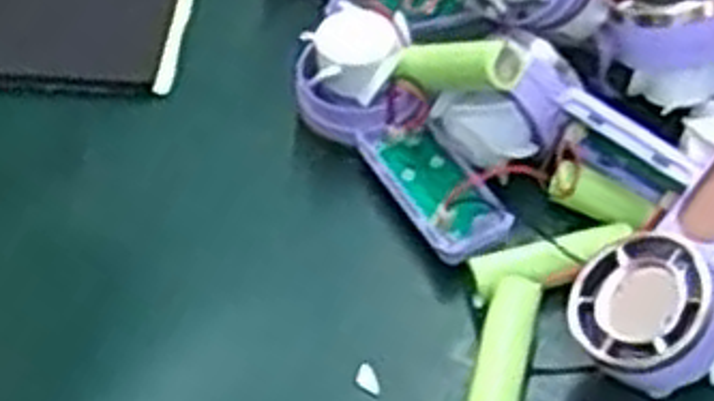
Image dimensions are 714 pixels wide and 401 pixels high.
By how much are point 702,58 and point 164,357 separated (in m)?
0.182

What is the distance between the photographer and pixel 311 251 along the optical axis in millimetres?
431

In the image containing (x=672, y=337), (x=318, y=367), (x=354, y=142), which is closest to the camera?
(x=672, y=337)

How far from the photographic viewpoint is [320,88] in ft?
1.444

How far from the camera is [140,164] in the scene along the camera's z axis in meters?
0.454

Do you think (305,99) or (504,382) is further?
(305,99)

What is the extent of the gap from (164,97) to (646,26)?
165mm

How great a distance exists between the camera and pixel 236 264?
431 millimetres

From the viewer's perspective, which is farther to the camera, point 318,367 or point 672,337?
point 318,367

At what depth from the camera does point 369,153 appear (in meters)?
0.439

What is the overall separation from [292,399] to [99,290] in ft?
0.237

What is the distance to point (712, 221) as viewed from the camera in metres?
0.366

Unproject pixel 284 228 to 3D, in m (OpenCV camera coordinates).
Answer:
(-0.023, 0.009, 0.438)

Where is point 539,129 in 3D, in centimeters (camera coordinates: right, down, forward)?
(5.6, -2.2, 42.2)

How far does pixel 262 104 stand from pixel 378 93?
5.6 cm

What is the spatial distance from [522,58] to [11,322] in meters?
0.168

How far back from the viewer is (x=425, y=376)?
0.395 metres

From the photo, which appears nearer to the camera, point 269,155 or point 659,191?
point 659,191

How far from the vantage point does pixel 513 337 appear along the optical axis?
1.274 feet

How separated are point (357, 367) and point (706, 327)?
101 mm

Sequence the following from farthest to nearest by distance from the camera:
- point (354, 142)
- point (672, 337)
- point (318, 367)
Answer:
point (354, 142) → point (318, 367) → point (672, 337)

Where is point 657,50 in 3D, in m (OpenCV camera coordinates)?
(0.090, -0.045, 0.413)

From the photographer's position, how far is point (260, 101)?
0.476m
